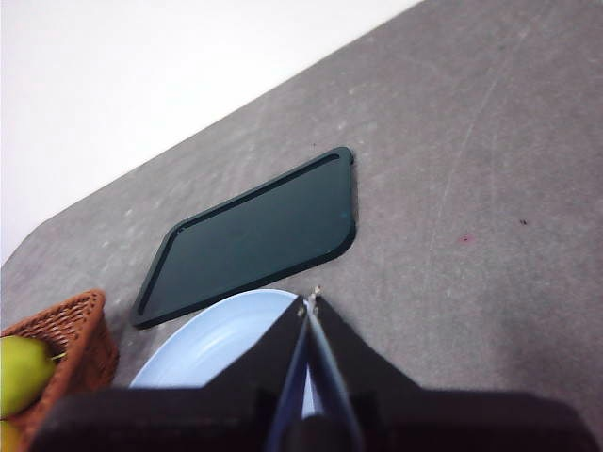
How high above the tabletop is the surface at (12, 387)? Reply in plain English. Relative to the tabletop, the height of the surface at (12, 387) is 5.0 cm.
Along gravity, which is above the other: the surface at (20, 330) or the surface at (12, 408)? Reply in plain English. The one that's higher is the surface at (20, 330).
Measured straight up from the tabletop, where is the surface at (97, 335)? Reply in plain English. Measured up from the tabletop, the surface at (97, 335) is at 4.5 cm.
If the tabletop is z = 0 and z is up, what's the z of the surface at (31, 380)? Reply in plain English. Relative to the tabletop, the height of the surface at (31, 380) is 3.8 cm.
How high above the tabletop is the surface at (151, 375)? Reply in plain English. Measured up from the tabletop, the surface at (151, 375) is at 2.3 cm.
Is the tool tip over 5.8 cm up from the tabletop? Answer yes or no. yes
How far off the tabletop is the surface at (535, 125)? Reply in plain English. Relative to the tabletop, the height of the surface at (535, 125) is 0.0 cm.
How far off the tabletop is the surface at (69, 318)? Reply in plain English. Measured up from the tabletop, the surface at (69, 318) is at 4.9 cm.
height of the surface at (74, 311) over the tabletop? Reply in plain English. Relative to the tabletop, the height of the surface at (74, 311) is 5.3 cm.
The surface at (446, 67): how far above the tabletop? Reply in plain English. Relative to the tabletop, the height of the surface at (446, 67) is 0.0 cm.
